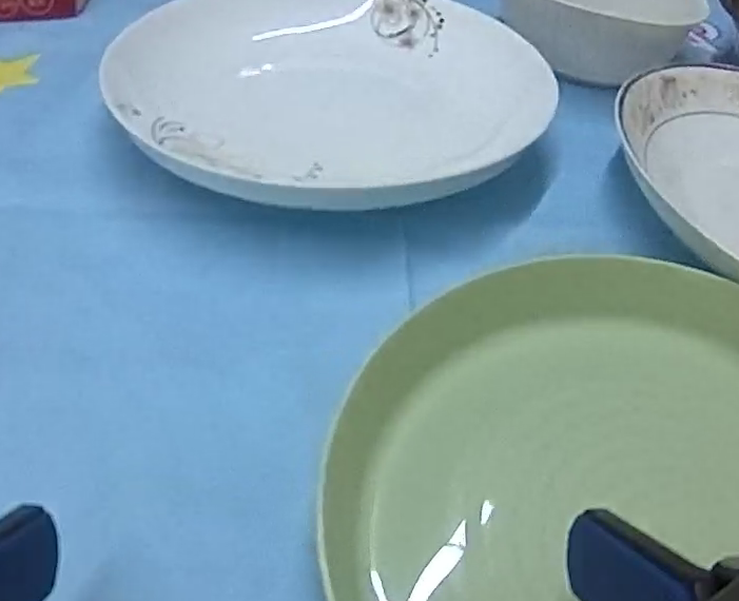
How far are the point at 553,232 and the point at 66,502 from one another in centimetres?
18.4

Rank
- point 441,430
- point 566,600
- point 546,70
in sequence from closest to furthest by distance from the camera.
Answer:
point 566,600
point 441,430
point 546,70

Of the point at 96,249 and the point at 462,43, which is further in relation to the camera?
the point at 462,43

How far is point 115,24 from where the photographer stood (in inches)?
14.75

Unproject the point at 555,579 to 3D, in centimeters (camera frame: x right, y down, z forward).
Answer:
(4.4, 6.5, 17.4)

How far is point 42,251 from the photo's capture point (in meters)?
0.241

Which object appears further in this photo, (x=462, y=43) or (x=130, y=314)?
(x=462, y=43)

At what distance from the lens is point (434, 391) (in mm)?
209

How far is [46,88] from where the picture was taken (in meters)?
0.323

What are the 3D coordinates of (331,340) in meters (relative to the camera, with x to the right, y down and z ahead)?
(-0.011, 0.011, 0.225)

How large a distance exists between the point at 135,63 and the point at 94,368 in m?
0.144

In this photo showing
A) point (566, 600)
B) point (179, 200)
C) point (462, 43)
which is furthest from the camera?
point (462, 43)

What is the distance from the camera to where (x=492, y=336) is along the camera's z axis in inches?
8.76

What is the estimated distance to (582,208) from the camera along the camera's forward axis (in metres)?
0.287

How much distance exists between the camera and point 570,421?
0.207 metres

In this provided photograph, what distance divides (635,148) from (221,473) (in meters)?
0.195

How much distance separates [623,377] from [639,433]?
0.065 feet

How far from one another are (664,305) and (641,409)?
3.8 centimetres

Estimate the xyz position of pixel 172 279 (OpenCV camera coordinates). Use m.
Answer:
(-0.061, -0.007, 0.237)

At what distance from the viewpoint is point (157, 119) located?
28.6cm

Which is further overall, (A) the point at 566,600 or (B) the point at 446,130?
(B) the point at 446,130

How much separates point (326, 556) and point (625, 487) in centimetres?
8.4

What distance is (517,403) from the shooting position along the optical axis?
0.689ft
